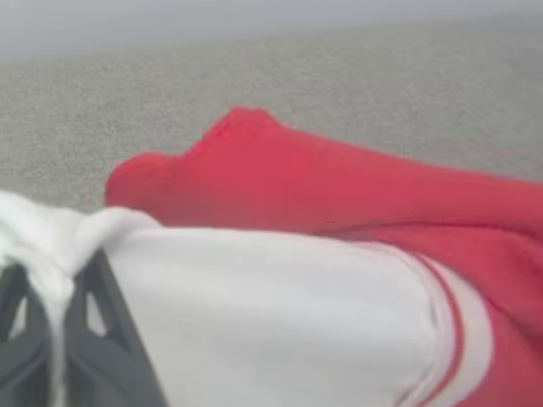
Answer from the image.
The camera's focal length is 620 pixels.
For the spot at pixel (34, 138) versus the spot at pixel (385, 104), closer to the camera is the spot at pixel (34, 138).
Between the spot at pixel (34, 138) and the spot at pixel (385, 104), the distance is 19.6cm.
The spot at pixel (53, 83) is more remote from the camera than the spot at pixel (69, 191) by 6.8cm.
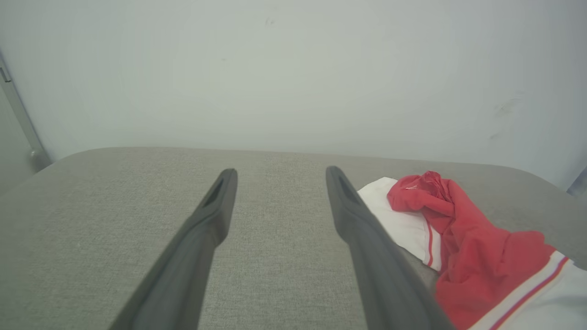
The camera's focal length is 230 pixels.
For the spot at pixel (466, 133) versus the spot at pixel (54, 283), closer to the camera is the spot at pixel (54, 283).
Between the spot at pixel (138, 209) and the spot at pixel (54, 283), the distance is 11.0cm.
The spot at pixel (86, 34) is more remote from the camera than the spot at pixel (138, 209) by 20.7cm.
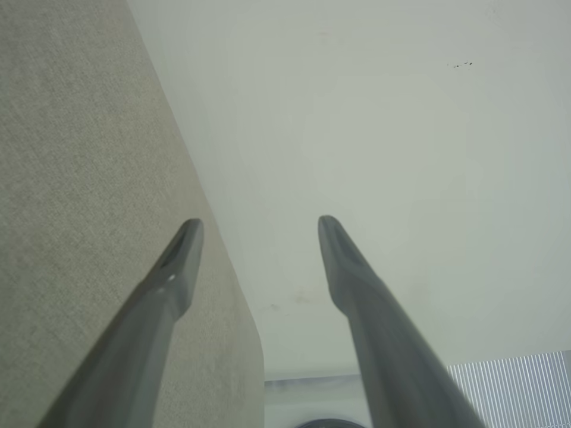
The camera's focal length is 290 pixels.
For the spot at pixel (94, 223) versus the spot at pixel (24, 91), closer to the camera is the spot at pixel (24, 91).
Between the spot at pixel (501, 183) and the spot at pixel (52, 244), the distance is 89.2cm.
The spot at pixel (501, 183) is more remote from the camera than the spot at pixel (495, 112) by 11.1cm.
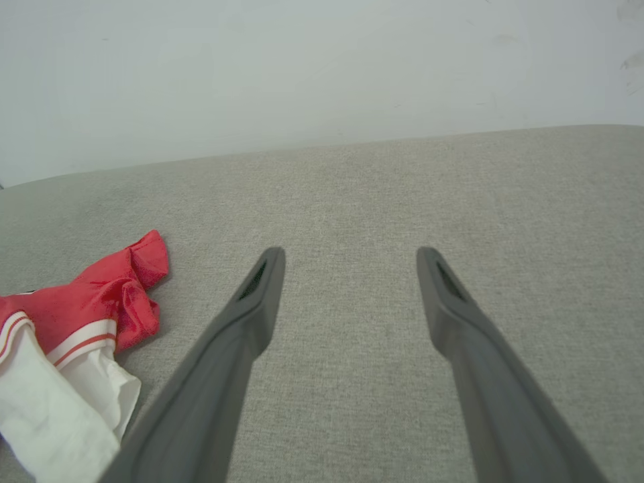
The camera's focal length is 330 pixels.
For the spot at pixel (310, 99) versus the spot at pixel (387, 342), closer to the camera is the spot at pixel (387, 342).
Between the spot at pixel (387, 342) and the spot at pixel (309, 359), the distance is 5.2cm.
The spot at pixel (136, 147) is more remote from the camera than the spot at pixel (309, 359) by 50.4cm.
